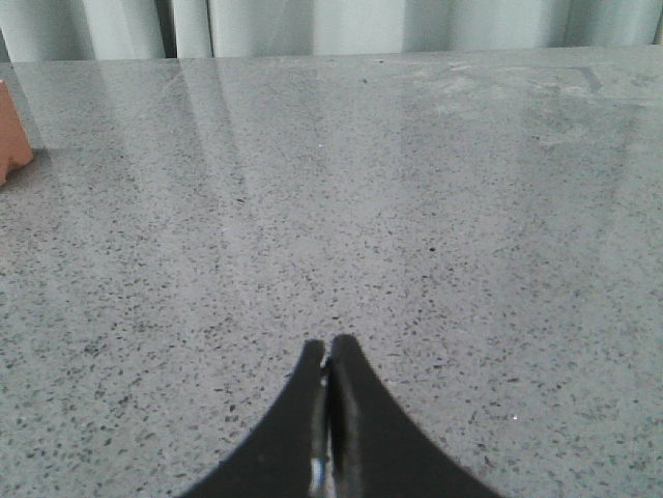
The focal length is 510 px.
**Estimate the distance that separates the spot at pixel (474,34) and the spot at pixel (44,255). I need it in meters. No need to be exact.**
Somewhere around 0.53 meters.

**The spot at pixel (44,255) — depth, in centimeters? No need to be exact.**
28 centimeters from the camera.

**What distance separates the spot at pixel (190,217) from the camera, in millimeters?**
Close to 309 millimeters.

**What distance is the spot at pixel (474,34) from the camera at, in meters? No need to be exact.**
Depth: 0.62 meters.

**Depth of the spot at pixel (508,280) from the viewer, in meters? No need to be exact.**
0.25 meters or so.

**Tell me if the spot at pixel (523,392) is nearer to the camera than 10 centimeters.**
nope

